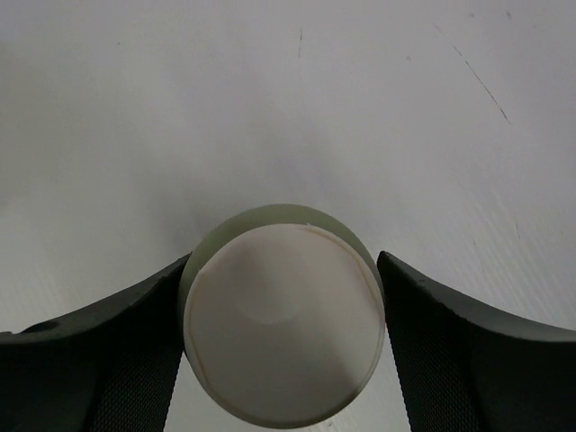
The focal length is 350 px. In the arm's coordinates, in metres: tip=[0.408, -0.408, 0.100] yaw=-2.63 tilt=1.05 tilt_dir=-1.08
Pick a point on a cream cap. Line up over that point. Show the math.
Cream cap: at (283, 315)
Where the gripper would land: (286, 260)
Error right in the picture ~ -0.003 m
Error up in the picture ~ -0.017 m
Picture right, in the arm's axes = (cos(yaw), sin(yaw)) = (cos(-2.63), sin(-2.63)) = (-0.872, -0.490)
Picture up, in the arm's axes = (-sin(yaw), cos(yaw)) = (0.490, -0.872)
Move = error right * picture right + error up * picture up = -0.003 * (-0.872, -0.490) + (-0.017) * (0.490, -0.872) = (-0.006, 0.016) m
Target = tip + move = (0.408, -0.408) + (-0.006, 0.016) = (0.402, -0.392) m
Length of the move = sqrt((-0.006)**2 + 0.016**2) = 0.017 m
Lined up before moving (within 0.02 m)? 0.017 < 0.02, so yes
